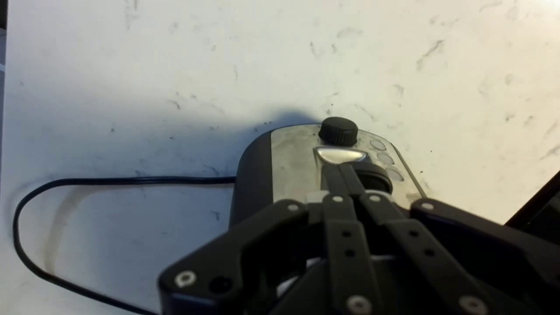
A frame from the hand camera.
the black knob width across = 2.7 cm.
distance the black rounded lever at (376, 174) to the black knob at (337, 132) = 4.4 cm.
